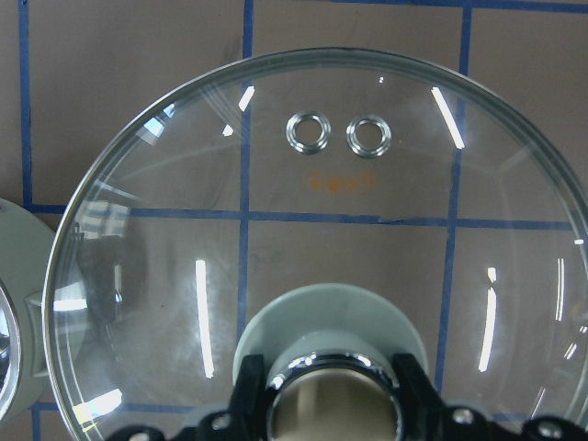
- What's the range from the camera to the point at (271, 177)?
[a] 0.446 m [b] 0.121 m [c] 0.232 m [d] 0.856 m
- a
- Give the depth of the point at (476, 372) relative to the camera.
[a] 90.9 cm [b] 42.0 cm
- b
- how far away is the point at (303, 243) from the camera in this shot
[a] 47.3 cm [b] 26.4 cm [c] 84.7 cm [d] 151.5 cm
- a
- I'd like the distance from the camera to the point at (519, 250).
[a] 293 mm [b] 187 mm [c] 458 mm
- c
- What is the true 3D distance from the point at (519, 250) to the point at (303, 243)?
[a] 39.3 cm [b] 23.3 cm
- b
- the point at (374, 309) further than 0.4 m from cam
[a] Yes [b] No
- b
